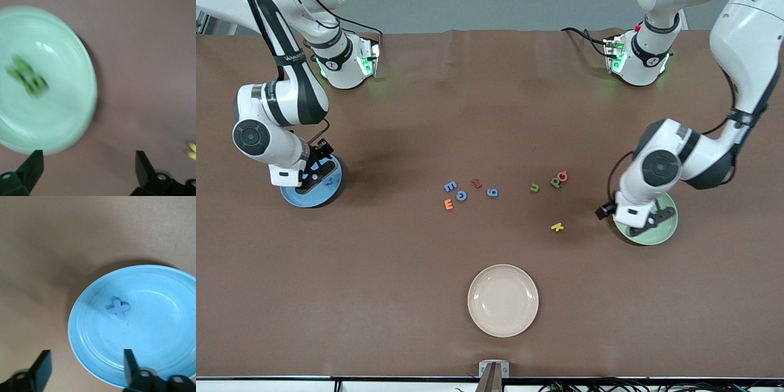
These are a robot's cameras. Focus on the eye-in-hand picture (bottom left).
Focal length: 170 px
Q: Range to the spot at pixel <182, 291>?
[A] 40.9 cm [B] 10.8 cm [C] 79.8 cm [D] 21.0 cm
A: D
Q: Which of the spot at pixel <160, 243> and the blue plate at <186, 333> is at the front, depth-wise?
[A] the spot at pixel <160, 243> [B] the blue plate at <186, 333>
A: A
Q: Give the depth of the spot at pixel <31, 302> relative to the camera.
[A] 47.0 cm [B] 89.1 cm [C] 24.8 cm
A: C
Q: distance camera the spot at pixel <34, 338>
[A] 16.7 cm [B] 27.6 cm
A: B
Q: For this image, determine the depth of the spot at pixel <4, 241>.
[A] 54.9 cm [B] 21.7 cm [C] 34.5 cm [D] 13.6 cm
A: B
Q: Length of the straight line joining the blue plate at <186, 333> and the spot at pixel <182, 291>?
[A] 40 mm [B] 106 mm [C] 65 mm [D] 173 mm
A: C
